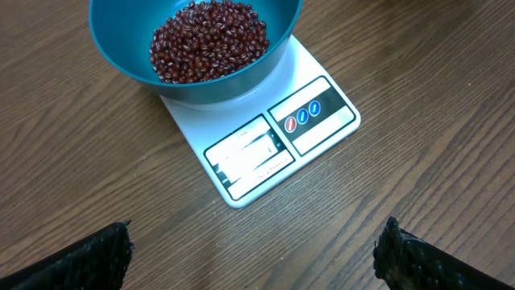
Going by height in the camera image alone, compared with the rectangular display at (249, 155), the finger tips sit lower.
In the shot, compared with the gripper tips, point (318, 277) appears lower.
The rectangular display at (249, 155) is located 15 cm from the end effector's fingertips.
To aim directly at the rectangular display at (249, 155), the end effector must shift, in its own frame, down.
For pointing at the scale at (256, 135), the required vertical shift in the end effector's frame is down.
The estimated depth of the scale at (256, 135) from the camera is 25 cm.
